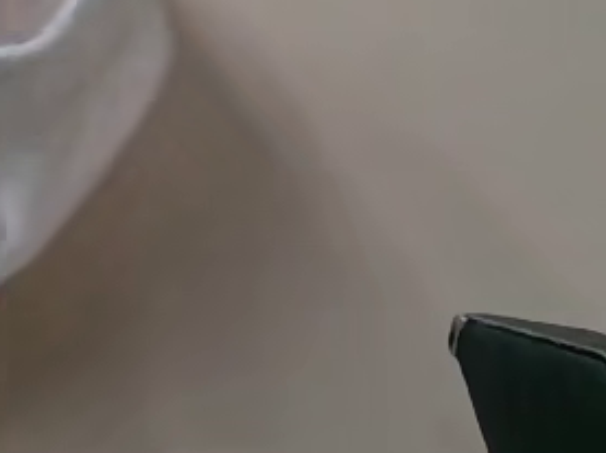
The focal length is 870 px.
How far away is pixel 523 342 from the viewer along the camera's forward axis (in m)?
0.093

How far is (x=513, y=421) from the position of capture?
94 millimetres

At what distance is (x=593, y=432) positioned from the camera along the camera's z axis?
79 millimetres

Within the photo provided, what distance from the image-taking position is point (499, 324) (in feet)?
0.326

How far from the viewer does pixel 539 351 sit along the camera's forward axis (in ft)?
0.294
